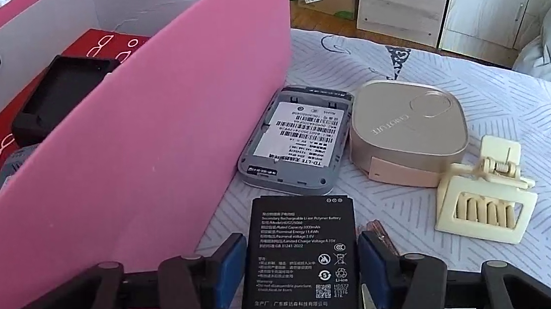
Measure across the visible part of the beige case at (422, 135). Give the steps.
Actual size: about 7.0 cm
Edges: (350, 124), (468, 142)
Apparent size = sqrt((468 - 350)^2 + (142 - 124)^2) = 119 px
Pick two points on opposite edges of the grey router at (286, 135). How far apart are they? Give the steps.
Actual size: about 5.8 cm
Edges: (255, 130), (344, 147)
Apparent size = sqrt((344 - 255)^2 + (147 - 130)^2) = 91 px
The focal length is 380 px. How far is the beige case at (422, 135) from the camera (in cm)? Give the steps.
Depth = focal length * actual size / apparent size = 380 * 7.0 / 119 = 22.4 cm
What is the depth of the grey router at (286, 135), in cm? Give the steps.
Depth = focal length * actual size / apparent size = 380 * 5.8 / 91 = 24.2 cm
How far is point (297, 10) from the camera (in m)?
2.081
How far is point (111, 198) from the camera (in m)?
0.111
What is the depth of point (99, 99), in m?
0.098
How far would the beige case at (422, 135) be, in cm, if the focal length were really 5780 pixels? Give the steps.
Depth = focal length * actual size / apparent size = 5780 * 7.0 / 119 = 340.0 cm
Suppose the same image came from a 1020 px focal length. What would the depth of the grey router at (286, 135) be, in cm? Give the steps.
Depth = focal length * actual size / apparent size = 1020 * 5.8 / 91 = 65.0 cm
